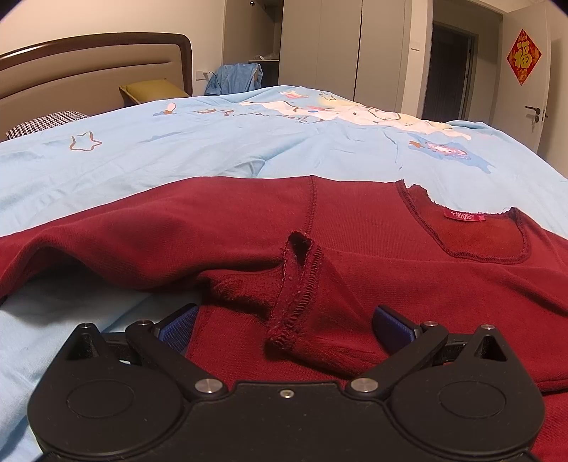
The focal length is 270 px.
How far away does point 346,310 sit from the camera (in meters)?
0.133

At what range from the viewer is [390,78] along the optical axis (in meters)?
2.094

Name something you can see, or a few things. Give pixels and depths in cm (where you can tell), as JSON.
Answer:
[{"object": "headboard", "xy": [92, 71], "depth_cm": 93.7}, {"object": "door", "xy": [536, 81]}, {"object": "sleeve cuff", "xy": [299, 284], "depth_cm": 13.5}, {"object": "long sleeve", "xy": [124, 241], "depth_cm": 12.1}, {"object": "light blue duvet", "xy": [213, 152], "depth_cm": 36.8}, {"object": "wardrobe", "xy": [319, 46], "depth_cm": 213.5}]

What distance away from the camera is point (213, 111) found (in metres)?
0.768

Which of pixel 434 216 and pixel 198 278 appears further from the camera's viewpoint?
pixel 434 216

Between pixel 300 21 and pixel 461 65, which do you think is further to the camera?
pixel 461 65

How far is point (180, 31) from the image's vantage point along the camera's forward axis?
155.4cm

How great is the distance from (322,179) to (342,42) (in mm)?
2666

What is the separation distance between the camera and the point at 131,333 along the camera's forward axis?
80 mm

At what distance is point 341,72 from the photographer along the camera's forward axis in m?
2.225

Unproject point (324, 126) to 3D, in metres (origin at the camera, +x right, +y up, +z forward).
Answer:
(0.093, 0.296, 0.616)

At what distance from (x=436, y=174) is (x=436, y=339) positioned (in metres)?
0.386

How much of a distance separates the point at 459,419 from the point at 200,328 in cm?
11.7

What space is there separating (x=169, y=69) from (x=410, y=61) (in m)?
2.159

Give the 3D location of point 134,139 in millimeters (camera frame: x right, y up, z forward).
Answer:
(-330, 228, 471)

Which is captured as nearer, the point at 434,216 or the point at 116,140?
the point at 434,216

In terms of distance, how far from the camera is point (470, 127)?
1088 mm

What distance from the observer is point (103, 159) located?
1.176ft
